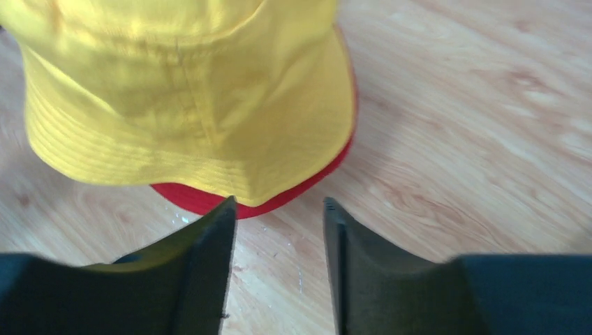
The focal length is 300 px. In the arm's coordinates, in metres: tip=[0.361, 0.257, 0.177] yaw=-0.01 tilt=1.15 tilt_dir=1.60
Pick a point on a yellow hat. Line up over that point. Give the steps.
Yellow hat: pixel (190, 92)
Spot straight below the gripper: (301, 229)
Error right in the picture ≈ -0.030 m
Error up in the picture ≈ 0.037 m
Picture right, in the arm's axes = (cos(yaw), sin(yaw)) = (cos(-0.01), sin(-0.01)) = (1.000, -0.010)
Picture up, in the arm's axes = (-sin(yaw), cos(yaw)) = (0.010, 1.000)
Move = error right × picture right + error up × picture up = -0.030 × (1.000, -0.010) + 0.037 × (0.010, 1.000) = (-0.030, 0.037) m
New position = tip + move = (0.361, 0.257) + (-0.030, 0.037) = (0.331, 0.294) m
Distance to move = √((-0.030)² + 0.037²) = 0.048 m
Already lined up (within 0.02 m)? 0.048 ≥ 0.02, so no
